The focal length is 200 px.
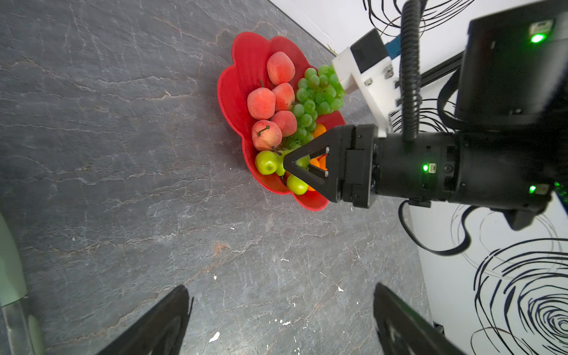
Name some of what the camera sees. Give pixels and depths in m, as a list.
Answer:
- grey marbled tabletop (123, 153): 0.191 m

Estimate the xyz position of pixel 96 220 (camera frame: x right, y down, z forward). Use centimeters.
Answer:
(-15.8, 3.3, 16.9)

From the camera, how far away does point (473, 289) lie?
21.55 inches

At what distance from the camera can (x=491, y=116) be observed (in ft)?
0.413

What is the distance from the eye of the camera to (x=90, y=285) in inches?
6.25

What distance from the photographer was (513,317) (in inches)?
19.35

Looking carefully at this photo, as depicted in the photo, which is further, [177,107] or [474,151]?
[177,107]

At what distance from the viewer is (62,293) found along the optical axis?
0.148 m

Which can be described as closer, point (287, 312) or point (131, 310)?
point (131, 310)

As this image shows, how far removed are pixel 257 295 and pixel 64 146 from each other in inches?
9.28

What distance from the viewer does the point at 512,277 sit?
1.630 feet

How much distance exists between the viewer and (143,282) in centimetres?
18.0

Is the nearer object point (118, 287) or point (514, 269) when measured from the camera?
point (118, 287)

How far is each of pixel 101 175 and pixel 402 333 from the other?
23.7 cm

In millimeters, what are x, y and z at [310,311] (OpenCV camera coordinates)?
(43, 183, 294)

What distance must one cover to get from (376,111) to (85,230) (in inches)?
10.58

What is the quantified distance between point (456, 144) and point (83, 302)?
309 millimetres

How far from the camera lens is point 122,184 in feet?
0.609
